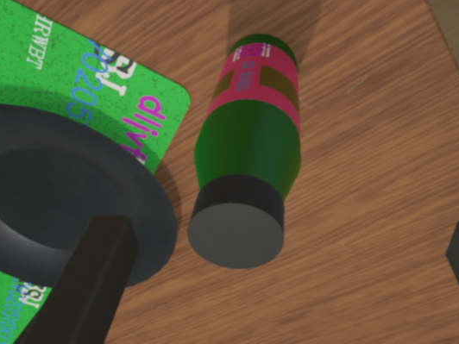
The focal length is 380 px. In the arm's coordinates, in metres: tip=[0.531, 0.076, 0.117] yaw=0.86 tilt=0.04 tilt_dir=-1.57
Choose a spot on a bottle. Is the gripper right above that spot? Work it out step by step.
Bottle: pixel (248, 155)
Where the gripper would land: (291, 38)
Gap right in the image ≈ -0.015 m
Gap up in the image ≈ -0.004 m
Image right, in the arm's axes = (cos(yaw), sin(yaw)) = (cos(0.86), sin(0.86)) = (0.652, 0.758)
Image up, in the arm's axes = (-sin(yaw), cos(yaw)) = (-0.758, 0.652)
Move = gap right × image right + gap up × image up = -0.015 × (0.652, 0.758) + (-0.004) × (-0.758, 0.652) = (-0.007, -0.014) m
New position = tip + move = (0.531, 0.076) + (-0.007, -0.014) = (0.524, 0.062) m
Distance to move = √((-0.007)² + (-0.014)²) = 0.016 m
Lined up (within 0.02 m)? 0.016 < 0.02, so yes
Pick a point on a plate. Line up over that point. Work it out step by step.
Plate: pixel (34, 190)
Where the gripper would land: (291, 38)
Gap right in the image ≈ -0.182 m
Gap up in the image ≈ -0.116 m
Image right, in the arm's axes = (cos(yaw), sin(yaw)) = (cos(0.86), sin(0.86)) = (0.652, 0.758)
Image up, in the arm's axes = (-sin(yaw), cos(yaw)) = (-0.758, 0.652)
Move = gap right × image right + gap up × image up = -0.182 × (0.652, 0.758) + (-0.116) × (-0.758, 0.652) = (-0.031, -0.214) m
New position = tip + move = (0.531, 0.076) + (-0.031, -0.214) = (0.500, -0.138) m
Distance to move = √((-0.031)² + (-0.214)²) = 0.216 m
Lined up to begin with (within 0.02 m)? 0.216 ≥ 0.02, so no
